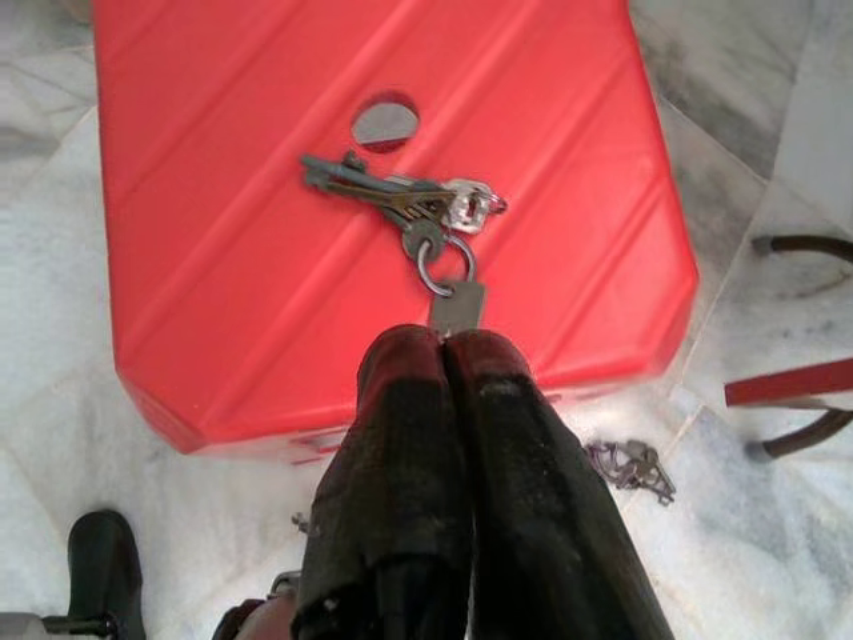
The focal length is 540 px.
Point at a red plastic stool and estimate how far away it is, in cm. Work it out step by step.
Pixel: (256, 286)
Endpoints: (108, 230), (684, 230)
Span in the image = 684 − 108 = 576 px
Real span ≈ 26.2 cm
Depth = focal length × real span / span in the image = 540 × 26.2 / 576 = 24.6 cm
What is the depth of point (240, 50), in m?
0.26
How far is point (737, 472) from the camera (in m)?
0.66
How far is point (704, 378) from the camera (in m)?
0.68
